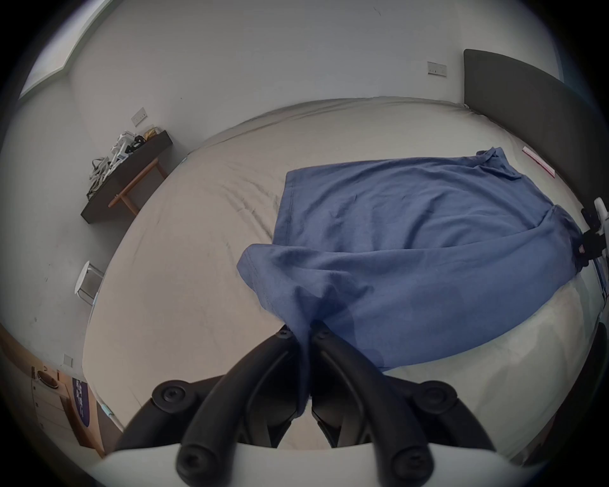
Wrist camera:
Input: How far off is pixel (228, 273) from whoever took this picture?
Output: Somewhere near 25 cm.
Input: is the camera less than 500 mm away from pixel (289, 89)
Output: No
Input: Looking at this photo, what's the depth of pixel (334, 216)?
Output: 27 cm or so.
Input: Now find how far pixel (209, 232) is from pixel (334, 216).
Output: About 24 cm, straight-line.
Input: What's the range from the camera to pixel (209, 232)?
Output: About 33 cm.
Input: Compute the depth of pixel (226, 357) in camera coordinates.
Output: Pixel (226, 357) sits about 18 cm away.
